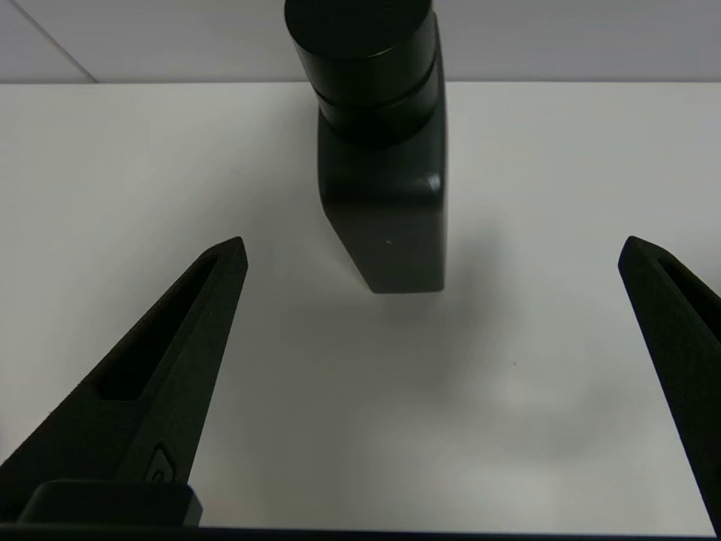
Which is farther out, point (551, 309) or the black pump bottle located at (385, 203)? Point (551, 309).
By what amount is point (201, 26) deeper than point (566, 342)? Report lengths in centimetres. 4.2 cm.
Quick one: point (622, 445) or point (638, 77), which is farther out from the camera? Point (638, 77).
Please tell me the depth of point (559, 321) as seen from the camera. Report lengths in centimetres. 23.0 cm.
Give the depth of point (55, 122) relative to the camera. Report lengths in centimetres. 32.4 cm.
How far apart are point (622, 445) and the black pump bottle located at (385, 203) in real space, point to point? Report lengths in centimetres. 16.2 cm.
